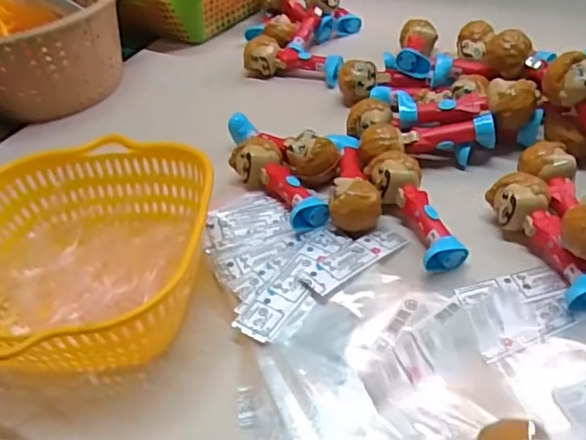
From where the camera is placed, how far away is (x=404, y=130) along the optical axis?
21.11 inches

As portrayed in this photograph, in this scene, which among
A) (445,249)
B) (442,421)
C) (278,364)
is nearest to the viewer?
(442,421)

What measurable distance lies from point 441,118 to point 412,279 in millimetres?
174

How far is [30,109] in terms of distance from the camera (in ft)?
2.293

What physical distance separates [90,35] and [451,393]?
0.562 metres

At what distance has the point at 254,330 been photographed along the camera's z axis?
1.366 feet

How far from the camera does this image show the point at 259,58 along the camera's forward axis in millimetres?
716

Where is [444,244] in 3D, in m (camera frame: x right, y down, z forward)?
(0.117, 0.019, 0.443)

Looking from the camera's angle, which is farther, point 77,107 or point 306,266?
point 77,107

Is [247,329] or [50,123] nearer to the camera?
[247,329]

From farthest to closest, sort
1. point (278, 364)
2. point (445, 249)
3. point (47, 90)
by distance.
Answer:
point (47, 90), point (445, 249), point (278, 364)

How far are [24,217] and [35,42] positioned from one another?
238 mm

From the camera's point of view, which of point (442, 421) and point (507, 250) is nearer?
point (442, 421)

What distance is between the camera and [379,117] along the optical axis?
56.1 centimetres

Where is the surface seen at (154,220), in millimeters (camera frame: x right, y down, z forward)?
(-122, 0, 523)

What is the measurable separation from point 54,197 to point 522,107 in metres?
0.419

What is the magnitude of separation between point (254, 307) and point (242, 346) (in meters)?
0.030

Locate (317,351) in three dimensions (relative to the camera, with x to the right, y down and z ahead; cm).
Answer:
(1.7, 9.1, 40.2)

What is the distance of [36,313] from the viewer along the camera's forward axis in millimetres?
459

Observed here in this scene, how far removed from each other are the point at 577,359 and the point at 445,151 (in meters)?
0.241

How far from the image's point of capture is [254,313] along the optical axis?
0.426 meters

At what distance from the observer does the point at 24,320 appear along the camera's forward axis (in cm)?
45.7

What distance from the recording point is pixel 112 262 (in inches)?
19.03
